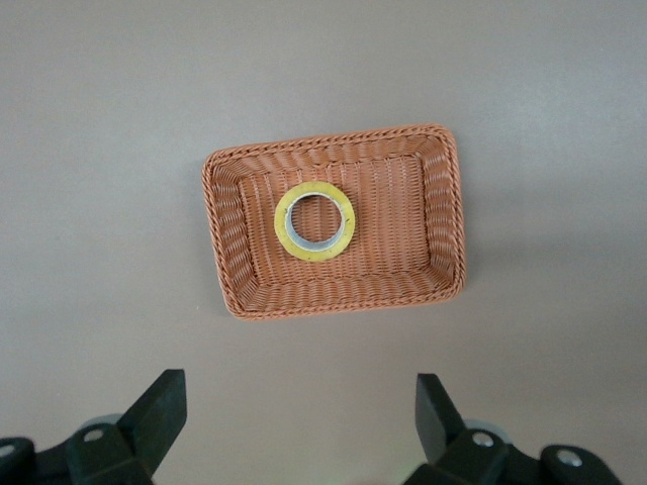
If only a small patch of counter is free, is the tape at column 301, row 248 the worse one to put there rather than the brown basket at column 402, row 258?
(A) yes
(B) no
B
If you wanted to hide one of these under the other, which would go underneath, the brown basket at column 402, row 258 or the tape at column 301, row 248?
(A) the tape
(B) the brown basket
A
